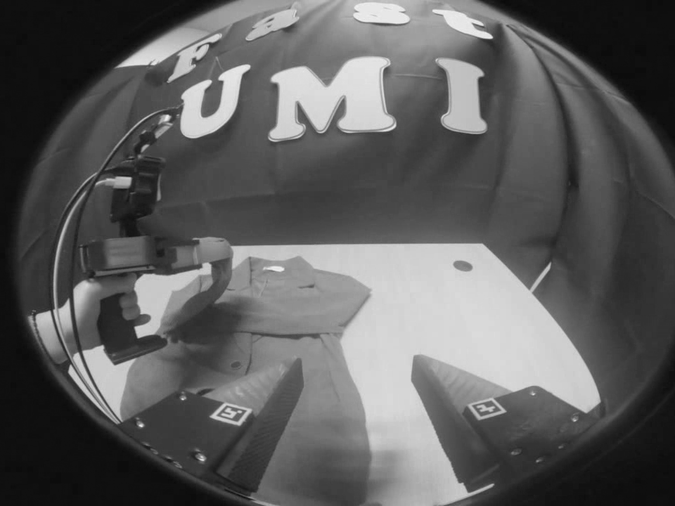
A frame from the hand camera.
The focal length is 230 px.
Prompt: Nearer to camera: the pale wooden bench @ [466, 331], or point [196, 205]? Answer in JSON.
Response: {"result": "pale wooden bench @ [466, 331]"}

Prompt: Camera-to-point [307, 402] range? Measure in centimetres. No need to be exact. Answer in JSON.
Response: {"result_cm": 22}

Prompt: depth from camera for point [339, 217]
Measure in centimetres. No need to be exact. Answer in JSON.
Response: {"result_cm": 63}

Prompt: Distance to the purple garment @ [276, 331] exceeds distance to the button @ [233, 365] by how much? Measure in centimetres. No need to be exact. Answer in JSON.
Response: {"result_cm": 7}

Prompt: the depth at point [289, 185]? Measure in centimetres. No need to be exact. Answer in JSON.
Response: {"result_cm": 61}

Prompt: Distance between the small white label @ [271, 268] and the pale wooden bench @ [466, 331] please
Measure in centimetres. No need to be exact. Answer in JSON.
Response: {"result_cm": 45}

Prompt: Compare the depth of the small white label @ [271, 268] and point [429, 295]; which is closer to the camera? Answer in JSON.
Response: {"result": "point [429, 295]"}

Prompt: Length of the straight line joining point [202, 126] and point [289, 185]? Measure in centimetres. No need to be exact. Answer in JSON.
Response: {"result_cm": 43}

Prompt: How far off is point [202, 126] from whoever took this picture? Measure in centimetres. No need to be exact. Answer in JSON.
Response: {"result_cm": 54}

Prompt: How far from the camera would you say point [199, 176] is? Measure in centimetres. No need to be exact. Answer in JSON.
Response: {"result_cm": 62}

